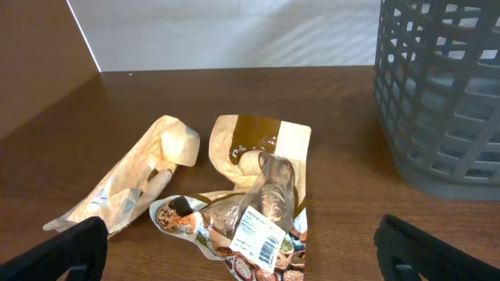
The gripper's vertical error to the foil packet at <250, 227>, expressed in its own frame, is 9.3 centimeters down.
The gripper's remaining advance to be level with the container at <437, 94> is 14.3 centimeters.
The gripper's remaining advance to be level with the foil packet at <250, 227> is 9.4 centimeters.
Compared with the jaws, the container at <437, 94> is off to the right.
